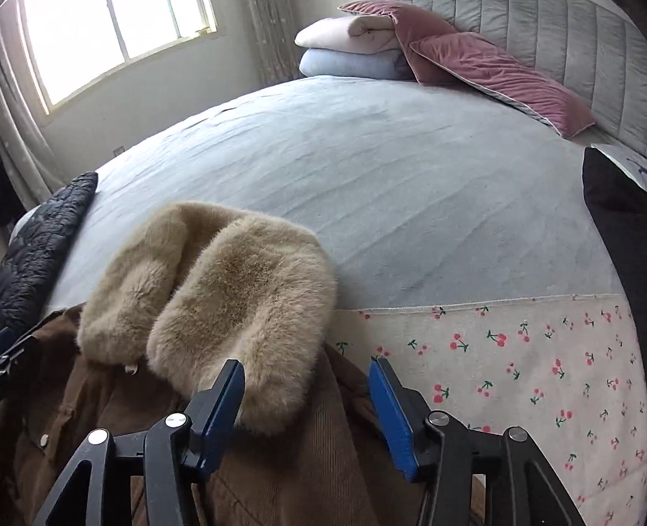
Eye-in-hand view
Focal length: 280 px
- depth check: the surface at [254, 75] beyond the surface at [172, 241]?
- yep
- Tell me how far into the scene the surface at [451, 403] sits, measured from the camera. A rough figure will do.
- about 147 millimeters
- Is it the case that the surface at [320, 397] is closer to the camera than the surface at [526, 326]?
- yep
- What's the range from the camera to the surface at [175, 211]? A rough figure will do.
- about 215 millimeters
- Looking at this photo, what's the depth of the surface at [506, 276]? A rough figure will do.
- about 205 millimeters
